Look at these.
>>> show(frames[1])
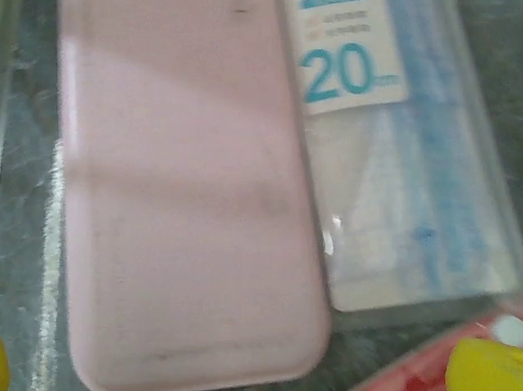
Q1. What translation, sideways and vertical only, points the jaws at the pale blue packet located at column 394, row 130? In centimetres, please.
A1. 7.1 centimetres to the right; 1.4 centimetres up

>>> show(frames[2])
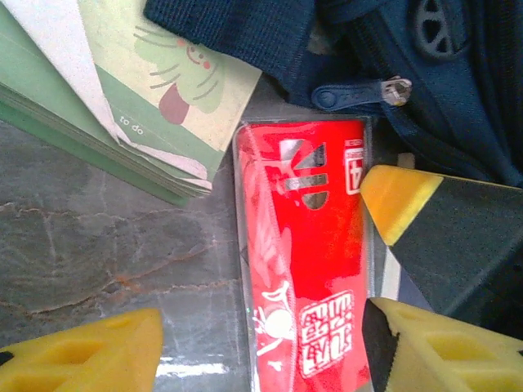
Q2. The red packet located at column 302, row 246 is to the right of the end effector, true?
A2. Yes

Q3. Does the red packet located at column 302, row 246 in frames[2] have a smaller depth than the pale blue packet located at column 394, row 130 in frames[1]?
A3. Yes

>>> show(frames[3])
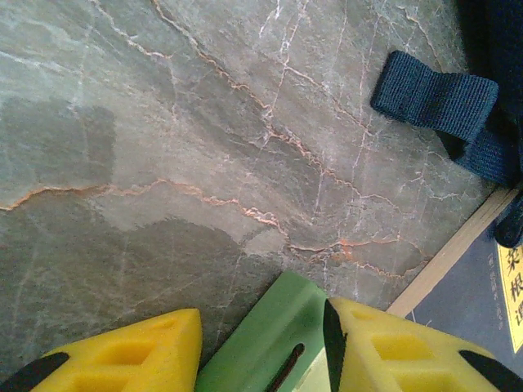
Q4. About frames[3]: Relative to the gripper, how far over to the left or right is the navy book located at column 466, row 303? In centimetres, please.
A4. 10.8 centimetres to the right

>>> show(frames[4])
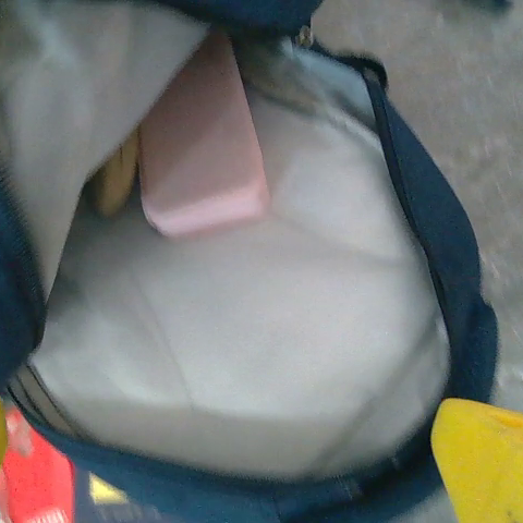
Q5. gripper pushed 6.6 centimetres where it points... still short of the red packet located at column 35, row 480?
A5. Yes

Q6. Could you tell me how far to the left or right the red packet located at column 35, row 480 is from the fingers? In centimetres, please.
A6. 13.7 centimetres to the left

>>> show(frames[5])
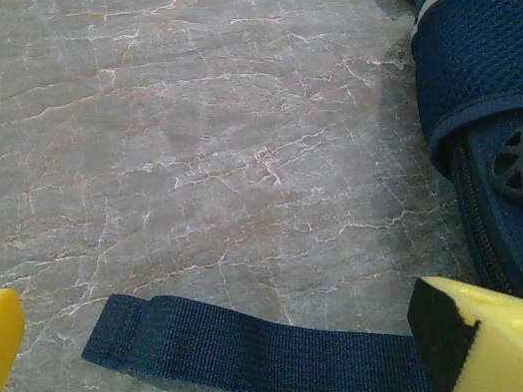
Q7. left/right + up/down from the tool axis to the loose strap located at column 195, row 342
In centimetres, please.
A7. 0.7 centimetres to the left; 5.2 centimetres down

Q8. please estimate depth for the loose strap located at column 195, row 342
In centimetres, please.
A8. Approx. 14.3 centimetres

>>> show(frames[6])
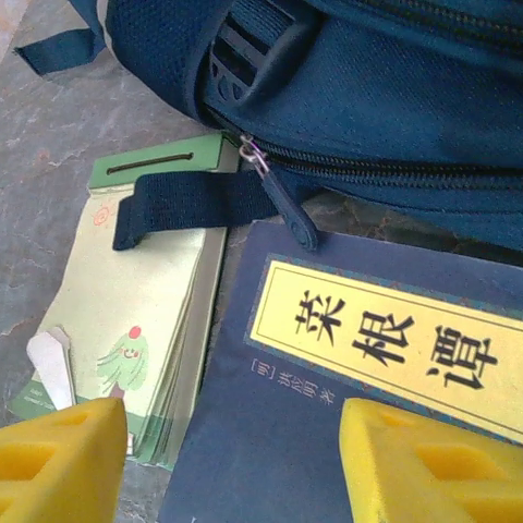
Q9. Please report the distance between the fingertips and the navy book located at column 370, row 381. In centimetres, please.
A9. Approx. 5.7 centimetres

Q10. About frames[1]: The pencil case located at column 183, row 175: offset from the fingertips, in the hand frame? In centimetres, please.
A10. 1.7 centimetres to the left; 0.6 centimetres up; 8.3 centimetres forward

